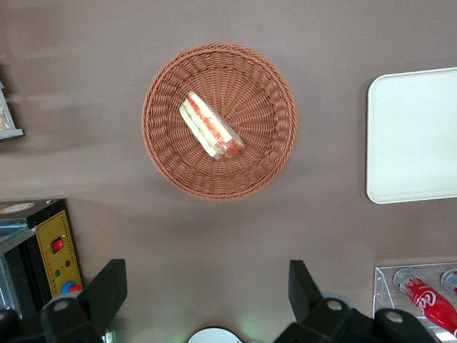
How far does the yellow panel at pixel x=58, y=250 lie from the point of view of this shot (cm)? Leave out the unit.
58.3
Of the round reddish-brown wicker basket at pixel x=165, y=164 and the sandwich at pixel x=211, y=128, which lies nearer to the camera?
sandwich
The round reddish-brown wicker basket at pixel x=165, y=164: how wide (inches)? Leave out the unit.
11.4
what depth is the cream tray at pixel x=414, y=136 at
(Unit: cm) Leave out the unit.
56.6
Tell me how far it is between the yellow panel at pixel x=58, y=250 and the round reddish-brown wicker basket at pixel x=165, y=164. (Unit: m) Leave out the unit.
0.299
